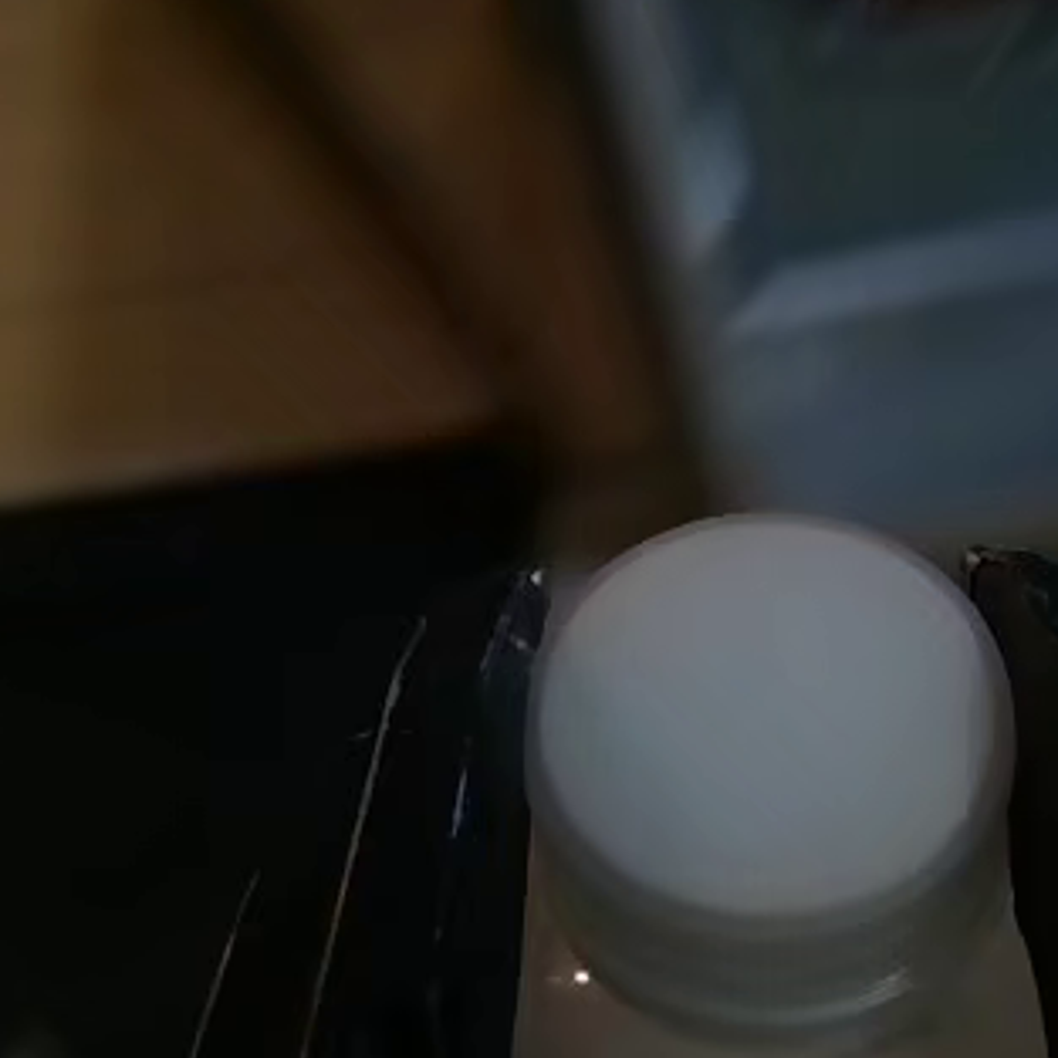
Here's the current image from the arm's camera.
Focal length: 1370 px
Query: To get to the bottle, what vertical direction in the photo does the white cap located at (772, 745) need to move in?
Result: down
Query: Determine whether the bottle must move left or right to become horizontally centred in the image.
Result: left
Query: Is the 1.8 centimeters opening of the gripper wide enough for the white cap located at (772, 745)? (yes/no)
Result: no
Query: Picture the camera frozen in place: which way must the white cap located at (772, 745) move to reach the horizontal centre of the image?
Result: left
